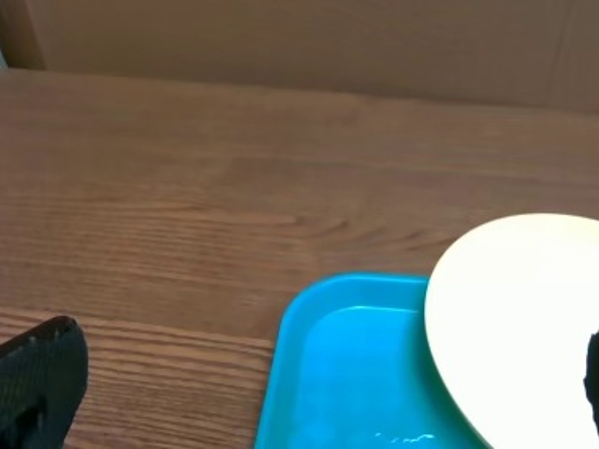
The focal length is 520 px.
Q1. Still short of the tray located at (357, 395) after the jaws advance 150 mm straight ahead?
Options: No | Yes
A1. No

Q2. Shift needed to aim at the tray, excluding any forward motion?
Options: 11 mm right / 158 mm down | 11 mm right / 158 mm up
A2. 11 mm right / 158 mm down

Q3. Please say distance from gripper finger tip until the white plate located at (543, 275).
Options: 275 mm | 401 mm
A3. 275 mm

